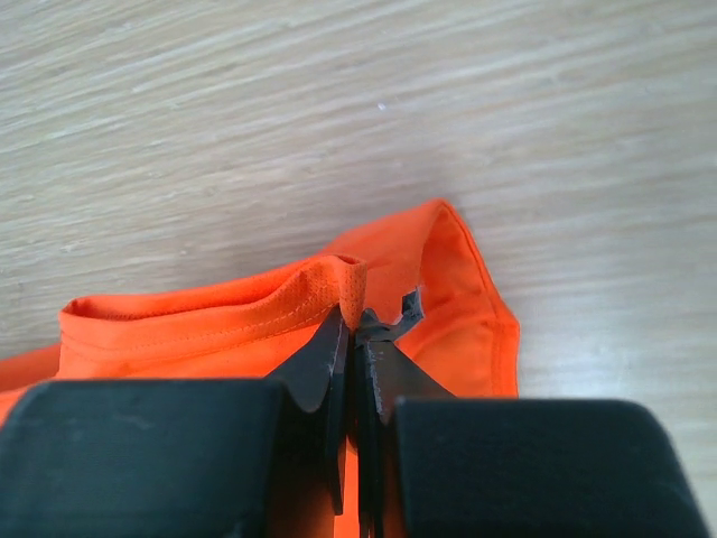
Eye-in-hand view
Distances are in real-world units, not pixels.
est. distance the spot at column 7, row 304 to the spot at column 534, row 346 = 38.0 cm
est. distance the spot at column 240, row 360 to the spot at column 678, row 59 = 25.3 cm
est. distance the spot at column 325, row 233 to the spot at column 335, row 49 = 11.6 cm
